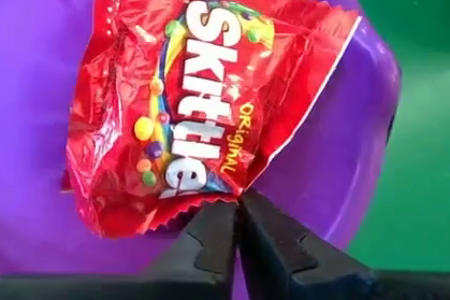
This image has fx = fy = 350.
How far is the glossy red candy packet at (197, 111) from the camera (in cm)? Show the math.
True size ≈ 6.1 cm
Edge pixels: (80, 67), (285, 145)
Size in the image = √((285 − 80)² + (145 − 67)²) = 219 px
Depth = focal length × true size ÷ size in the image = 350 × 6.1 ÷ 219 = 9.7 cm
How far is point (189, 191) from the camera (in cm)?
9.5
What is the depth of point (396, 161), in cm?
26.0
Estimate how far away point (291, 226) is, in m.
0.077
